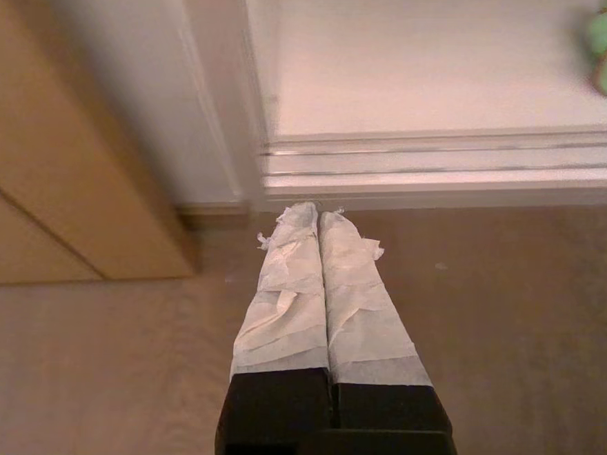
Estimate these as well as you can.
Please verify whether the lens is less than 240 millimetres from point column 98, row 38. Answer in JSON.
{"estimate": false}
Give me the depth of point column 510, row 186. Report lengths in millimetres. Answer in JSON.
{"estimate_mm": 756}
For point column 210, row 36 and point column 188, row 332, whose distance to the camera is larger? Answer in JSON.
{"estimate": "point column 188, row 332"}
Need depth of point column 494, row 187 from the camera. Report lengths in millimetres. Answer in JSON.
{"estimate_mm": 756}
